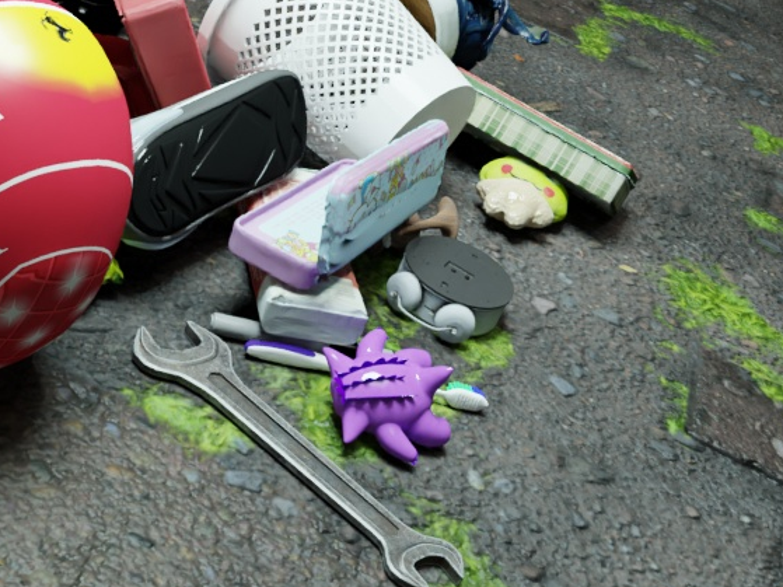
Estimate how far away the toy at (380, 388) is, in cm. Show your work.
Edges: (385, 333), (385, 451)
Real span ≈ 8.2 cm
Span in the image = 451 − 333 = 118 px
Focal length ≈ 1290 px
Distance from the camera = focal length × real span ÷ span in the image = 1290 × 8.2 ÷ 118 = 89.6 cm
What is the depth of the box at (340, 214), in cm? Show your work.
Edges: (243, 261), (449, 127)
Real span ≈ 18.5 cm
Span in the image = √((449 − 243)² + (261 − 127)²) = 246 px
Distance from the camera = focal length × real span ÷ span in the image = 1290 × 18.5 ÷ 246 = 97.0 cm
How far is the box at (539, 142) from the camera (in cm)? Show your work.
Edges: (464, 76), (637, 174)
Real span ≈ 19.6 cm
Span in the image = √((637 − 464)² + (174 − 76)²) = 199 px
Distance from the camera = focal length × real span ÷ span in the image = 1290 × 19.6 ÷ 199 = 127.1 cm
